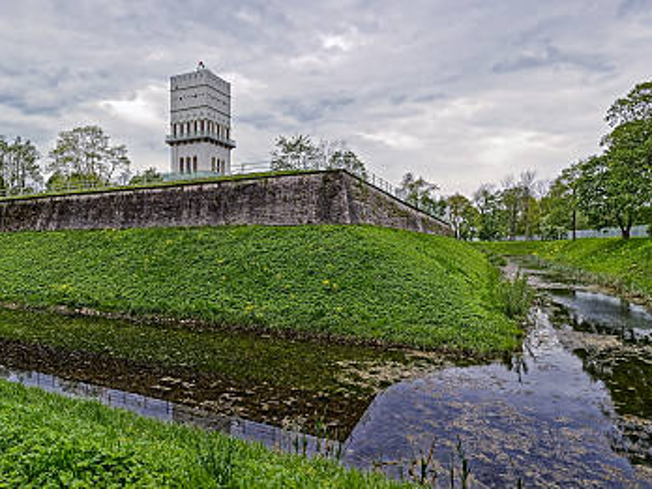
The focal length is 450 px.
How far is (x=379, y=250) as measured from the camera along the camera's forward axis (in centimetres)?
1941

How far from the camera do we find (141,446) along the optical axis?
4.96 metres

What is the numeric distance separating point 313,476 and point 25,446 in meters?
3.22

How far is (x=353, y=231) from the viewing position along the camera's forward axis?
21.7 meters

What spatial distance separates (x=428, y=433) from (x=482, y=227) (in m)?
79.7

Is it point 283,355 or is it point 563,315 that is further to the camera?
point 563,315

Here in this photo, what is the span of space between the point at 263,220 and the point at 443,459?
1964 centimetres

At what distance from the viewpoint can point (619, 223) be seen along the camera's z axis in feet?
133

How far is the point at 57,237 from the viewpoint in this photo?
27249mm

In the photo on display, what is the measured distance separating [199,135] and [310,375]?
38894mm

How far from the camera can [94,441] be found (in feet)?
16.1

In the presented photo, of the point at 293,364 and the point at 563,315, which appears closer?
the point at 293,364

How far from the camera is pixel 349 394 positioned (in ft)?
29.5

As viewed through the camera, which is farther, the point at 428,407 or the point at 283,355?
the point at 283,355

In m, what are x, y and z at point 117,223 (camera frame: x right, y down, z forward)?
(-13.82, -1.35, 28.21)

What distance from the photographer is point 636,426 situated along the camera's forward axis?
25.9ft

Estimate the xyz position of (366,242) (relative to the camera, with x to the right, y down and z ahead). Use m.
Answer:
(1.67, -0.08, 20.15)

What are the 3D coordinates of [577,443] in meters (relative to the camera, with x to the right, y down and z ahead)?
(3.78, 3.03, 7.21)

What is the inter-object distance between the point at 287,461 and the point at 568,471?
3.86 metres

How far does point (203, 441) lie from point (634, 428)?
6.95 meters

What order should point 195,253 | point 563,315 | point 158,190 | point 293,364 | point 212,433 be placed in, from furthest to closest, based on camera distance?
1. point 158,190
2. point 195,253
3. point 563,315
4. point 293,364
5. point 212,433

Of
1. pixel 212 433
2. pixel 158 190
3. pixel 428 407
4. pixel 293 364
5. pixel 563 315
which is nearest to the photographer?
pixel 212 433

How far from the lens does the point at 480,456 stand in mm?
6682
